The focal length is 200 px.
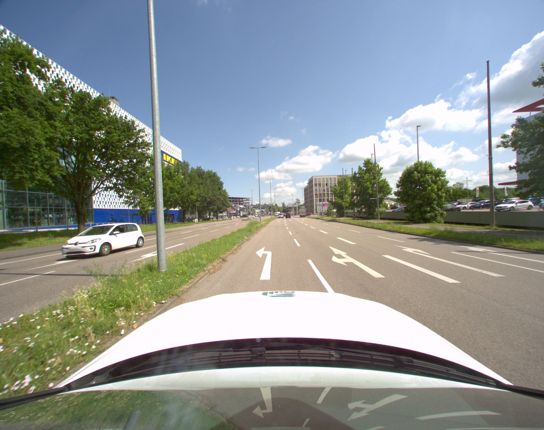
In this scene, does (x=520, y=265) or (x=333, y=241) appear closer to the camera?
(x=520, y=265)

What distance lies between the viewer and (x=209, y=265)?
5.81m

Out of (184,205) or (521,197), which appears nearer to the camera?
(521,197)

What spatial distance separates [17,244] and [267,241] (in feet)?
65.9

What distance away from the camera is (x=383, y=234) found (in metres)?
15.2

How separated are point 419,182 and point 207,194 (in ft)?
156

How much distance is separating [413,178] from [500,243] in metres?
14.2

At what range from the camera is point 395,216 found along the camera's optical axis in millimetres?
36890

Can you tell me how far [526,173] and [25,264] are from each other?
82.6 ft

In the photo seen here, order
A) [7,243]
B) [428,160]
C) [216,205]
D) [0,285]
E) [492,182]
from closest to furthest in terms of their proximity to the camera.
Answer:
[0,285] < [492,182] < [7,243] < [428,160] < [216,205]

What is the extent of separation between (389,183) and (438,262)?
3017cm

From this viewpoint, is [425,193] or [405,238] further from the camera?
[425,193]

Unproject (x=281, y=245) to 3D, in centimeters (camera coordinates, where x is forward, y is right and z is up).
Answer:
(1018, 27, -158)

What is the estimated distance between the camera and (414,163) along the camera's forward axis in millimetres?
22594

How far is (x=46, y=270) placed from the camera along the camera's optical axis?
7.03 m

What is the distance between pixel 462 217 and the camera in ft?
77.3

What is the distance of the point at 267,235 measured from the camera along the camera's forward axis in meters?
15.4

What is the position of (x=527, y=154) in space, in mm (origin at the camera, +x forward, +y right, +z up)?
(11870, 14682, 3386)

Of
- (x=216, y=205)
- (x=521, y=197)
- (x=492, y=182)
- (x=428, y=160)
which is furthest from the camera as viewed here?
(x=216, y=205)

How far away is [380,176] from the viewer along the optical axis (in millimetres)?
35114

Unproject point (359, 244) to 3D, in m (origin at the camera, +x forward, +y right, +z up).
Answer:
(10.08, 4.14, -1.52)

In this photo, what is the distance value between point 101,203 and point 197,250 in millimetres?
48682

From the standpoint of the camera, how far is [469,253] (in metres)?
7.63
